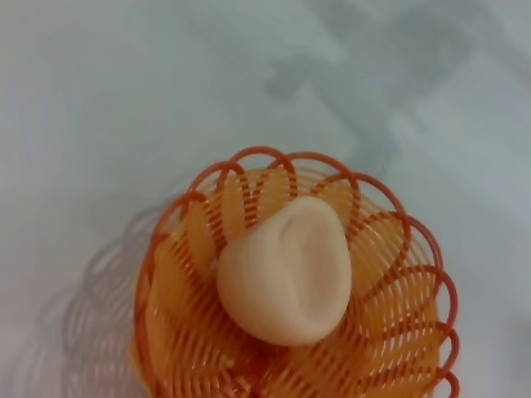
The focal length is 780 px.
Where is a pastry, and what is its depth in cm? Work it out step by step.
Location: (284, 272)
Edges: (235, 320), (345, 242)
Span in the image = sqrt((345 - 235)^2 + (320 - 242)^2) = 135 px
Actual span: about 6.0 cm
Depth = focal length * actual span / span in the image = 780 * 6.0 / 135 = 34.7 cm
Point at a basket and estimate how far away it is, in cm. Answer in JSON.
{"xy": [384, 385], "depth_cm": 33.7}
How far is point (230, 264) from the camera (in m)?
0.337
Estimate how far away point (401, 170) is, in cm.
46.7
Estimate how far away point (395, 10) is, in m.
0.564
